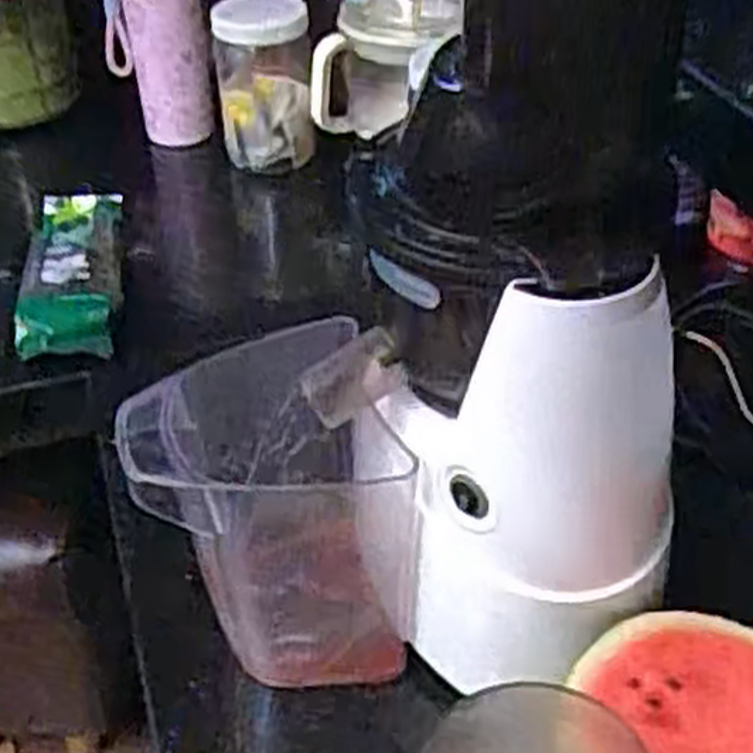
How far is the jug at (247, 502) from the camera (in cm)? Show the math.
Opposite edges: (291, 326), (291, 689)
True size ≈ 19.6 cm
Apparent size = 689 - 326 = 363 px
Focal length ≈ 1120 px
Depth = focal length · true size / apparent size = 1120 · 19.6 / 363 = 60.5 cm
